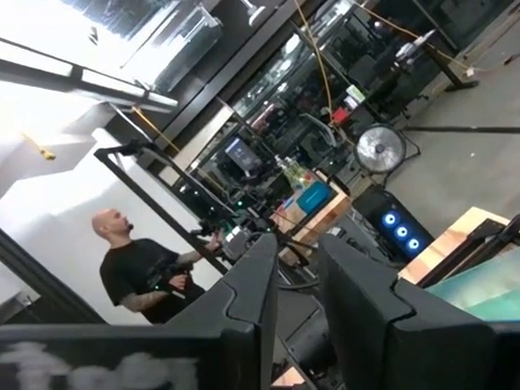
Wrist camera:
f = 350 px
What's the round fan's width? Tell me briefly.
The round fan has a width of 0.49 m.
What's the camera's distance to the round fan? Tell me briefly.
The estimated depth of the round fan from the camera is 3.71 m.
